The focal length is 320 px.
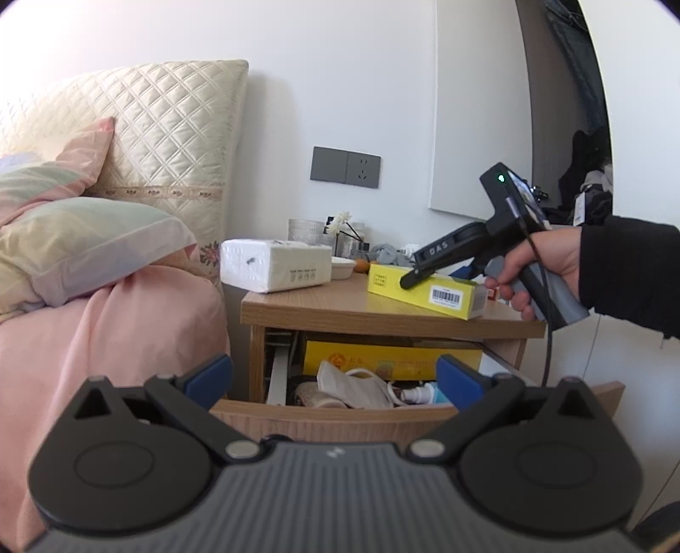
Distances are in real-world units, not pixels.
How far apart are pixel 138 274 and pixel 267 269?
0.662 feet

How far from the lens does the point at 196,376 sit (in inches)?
4.07

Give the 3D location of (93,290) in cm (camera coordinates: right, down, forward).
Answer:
(-27.9, 0.9, 28.1)

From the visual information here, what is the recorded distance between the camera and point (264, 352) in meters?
0.349

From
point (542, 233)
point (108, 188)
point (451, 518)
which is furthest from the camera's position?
point (108, 188)

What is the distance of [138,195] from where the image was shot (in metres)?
0.532

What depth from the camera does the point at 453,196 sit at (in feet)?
2.544

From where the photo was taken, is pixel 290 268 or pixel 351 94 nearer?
pixel 290 268

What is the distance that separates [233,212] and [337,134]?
0.320 m

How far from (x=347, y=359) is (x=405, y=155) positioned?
58.7cm

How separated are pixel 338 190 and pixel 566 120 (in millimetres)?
877

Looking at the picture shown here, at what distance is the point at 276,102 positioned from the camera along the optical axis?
682 millimetres

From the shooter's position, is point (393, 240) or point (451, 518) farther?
point (393, 240)

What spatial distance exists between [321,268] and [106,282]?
0.286 meters

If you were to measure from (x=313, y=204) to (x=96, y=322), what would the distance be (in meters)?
0.590

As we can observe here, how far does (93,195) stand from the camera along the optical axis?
1.652 ft

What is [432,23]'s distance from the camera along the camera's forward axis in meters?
0.688

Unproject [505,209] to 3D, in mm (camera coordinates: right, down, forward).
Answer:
(163, -71, 269)

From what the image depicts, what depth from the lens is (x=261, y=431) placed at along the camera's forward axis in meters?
0.170

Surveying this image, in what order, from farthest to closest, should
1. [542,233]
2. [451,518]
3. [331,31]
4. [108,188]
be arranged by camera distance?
[331,31]
[108,188]
[542,233]
[451,518]

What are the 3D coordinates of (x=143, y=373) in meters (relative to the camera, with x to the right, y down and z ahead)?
(-0.172, 0.080, 0.233)

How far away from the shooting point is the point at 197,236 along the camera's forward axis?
584 mm

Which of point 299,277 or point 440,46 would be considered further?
point 440,46
